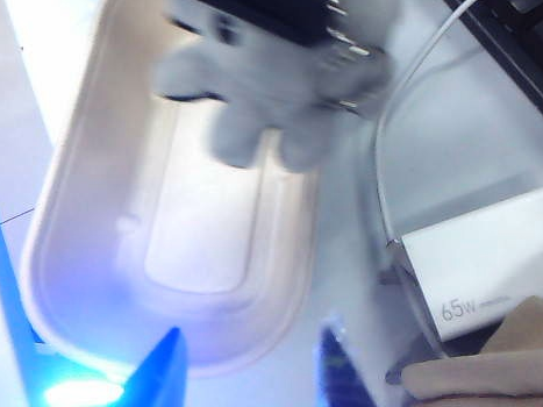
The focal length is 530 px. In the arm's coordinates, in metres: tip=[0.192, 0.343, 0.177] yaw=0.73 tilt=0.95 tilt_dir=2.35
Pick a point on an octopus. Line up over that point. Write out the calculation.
Octopus: pixel (270, 71)
Going straight down, the gripper lands at: (300, 343)
Gap right in the image ≈ -0.003 m
Gap up in the image ≈ 0.070 m
Image right, in the arm's axes = (cos(yaw), sin(yaw)) = (cos(0.73), sin(0.73)) = (0.745, 0.667)
Image up, in the arm's axes = (-sin(yaw), cos(yaw)) = (-0.667, 0.745)
Move = gap right × image right + gap up × image up = -0.003 × (0.745, 0.667) + 0.070 × (-0.667, 0.745) = (-0.049, 0.050) m
Goal = tip + move = (0.192, 0.343) + (-0.049, 0.050) = (0.143, 0.393) m
Length of the move = √((-0.049)² + 0.050²) = 0.070 m
Lined up already (within 0.02 m)? 0.070 ≥ 0.02, so no
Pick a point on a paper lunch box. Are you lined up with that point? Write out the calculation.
Paper lunch box: pixel (52, 233)
Going straight down, the gripper lands at: (300, 343)
Gap right in the image ≈ -0.101 m
Gap up in the image ≈ 0.039 m
Image right, in the arm's axes = (cos(yaw), sin(yaw)) = (cos(0.73), sin(0.73)) = (0.745, 0.667)
Image up, in the arm's axes = (-sin(yaw), cos(yaw)) = (-0.667, 0.745)
Move = gap right × image right + gap up × image up = -0.101 × (0.745, 0.667) + 0.039 × (-0.667, 0.745) = (-0.101, -0.038) m
Goal = tip + move = (0.192, 0.343) + (-0.101, -0.038) = (0.091, 0.305) m
Length of the move = √((-0.101)² + (-0.038)²) = 0.108 m
Lined up (within 0.02 m)? 0.108 ≥ 0.02, so no
